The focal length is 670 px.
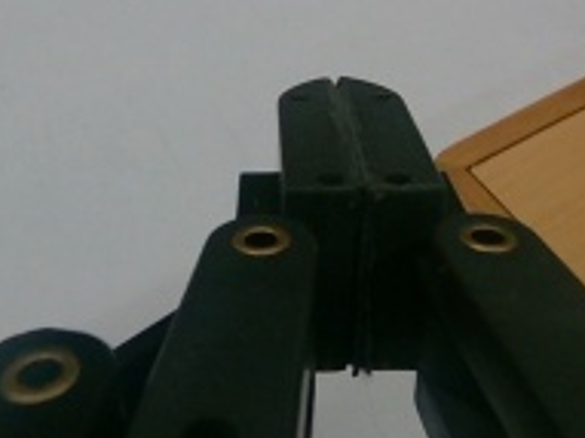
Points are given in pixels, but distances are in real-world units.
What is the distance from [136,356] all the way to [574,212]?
13.6 centimetres

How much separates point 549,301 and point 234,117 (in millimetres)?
165

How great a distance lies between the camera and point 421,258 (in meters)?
0.08

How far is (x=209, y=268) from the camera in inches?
2.92

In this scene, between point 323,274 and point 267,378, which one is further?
point 323,274

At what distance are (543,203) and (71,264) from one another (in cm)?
13.0

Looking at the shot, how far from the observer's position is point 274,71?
9.17 inches

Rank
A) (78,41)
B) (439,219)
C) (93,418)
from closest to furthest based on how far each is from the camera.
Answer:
(93,418) → (439,219) → (78,41)

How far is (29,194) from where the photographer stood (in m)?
0.20

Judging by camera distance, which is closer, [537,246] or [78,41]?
[537,246]

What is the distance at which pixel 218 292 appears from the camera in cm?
7.0

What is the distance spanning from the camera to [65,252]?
19.1 centimetres

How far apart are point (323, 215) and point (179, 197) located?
125 mm

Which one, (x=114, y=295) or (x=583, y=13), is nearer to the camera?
(x=114, y=295)

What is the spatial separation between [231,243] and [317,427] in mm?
97

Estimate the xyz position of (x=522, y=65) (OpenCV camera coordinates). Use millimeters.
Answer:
(81, -54, 232)

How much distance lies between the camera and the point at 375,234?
0.270 ft

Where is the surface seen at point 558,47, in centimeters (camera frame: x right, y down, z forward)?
(9.7, -6.2, 23.7)

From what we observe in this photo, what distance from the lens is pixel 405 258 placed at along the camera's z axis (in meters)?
0.08

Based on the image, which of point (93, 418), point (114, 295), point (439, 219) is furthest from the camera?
point (114, 295)

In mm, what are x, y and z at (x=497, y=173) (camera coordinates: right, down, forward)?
(56, -13, 182)

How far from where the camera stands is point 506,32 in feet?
0.80

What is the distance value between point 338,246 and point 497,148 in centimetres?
12.0
